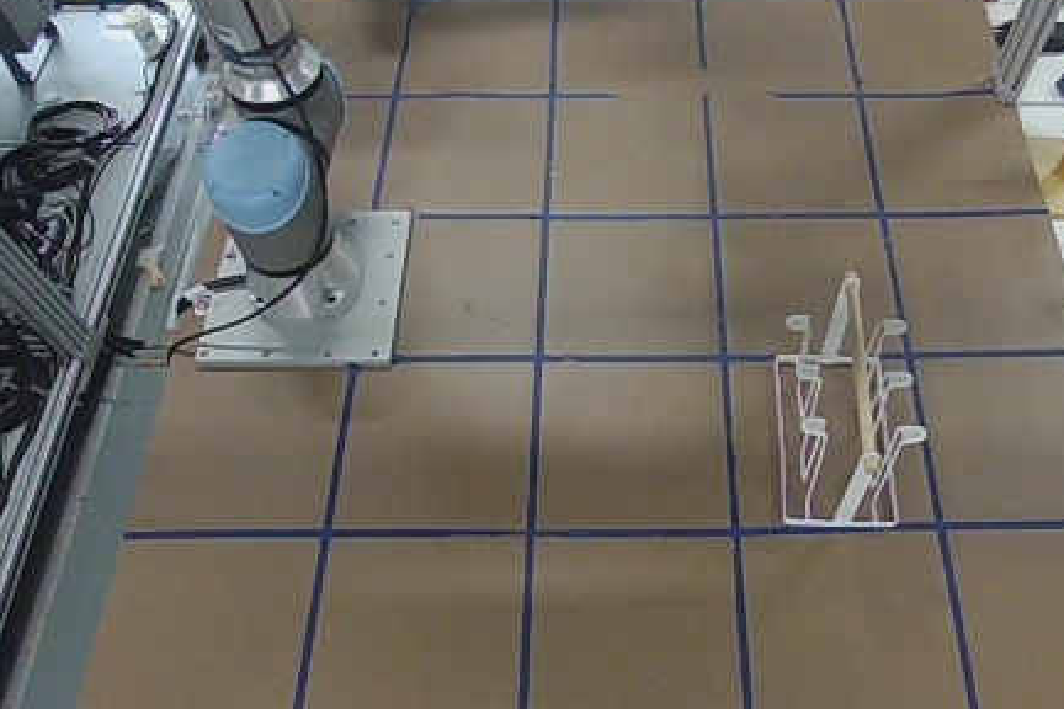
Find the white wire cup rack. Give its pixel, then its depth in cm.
(841, 441), 111.5 cm
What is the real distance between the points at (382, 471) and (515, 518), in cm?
17.6
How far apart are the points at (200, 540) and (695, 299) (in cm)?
68.4
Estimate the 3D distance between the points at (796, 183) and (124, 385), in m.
1.638
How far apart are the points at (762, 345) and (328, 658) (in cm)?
64.4
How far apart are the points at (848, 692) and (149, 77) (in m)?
2.385
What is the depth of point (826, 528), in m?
1.059
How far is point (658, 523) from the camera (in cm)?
106.7
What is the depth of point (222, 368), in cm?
117.2
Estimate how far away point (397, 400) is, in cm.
115.1
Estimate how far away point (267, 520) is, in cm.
107.0
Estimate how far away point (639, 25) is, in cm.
150.3
